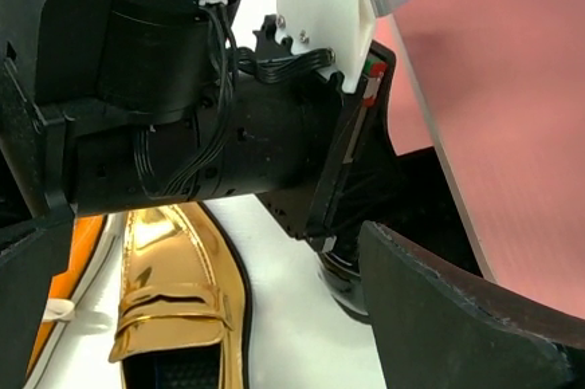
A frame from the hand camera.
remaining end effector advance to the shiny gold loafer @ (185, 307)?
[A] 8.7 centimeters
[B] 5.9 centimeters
[A] 8.7 centimeters
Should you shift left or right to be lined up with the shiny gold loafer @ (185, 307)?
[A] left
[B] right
[A] left
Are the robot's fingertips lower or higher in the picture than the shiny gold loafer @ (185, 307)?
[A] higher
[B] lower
[A] higher
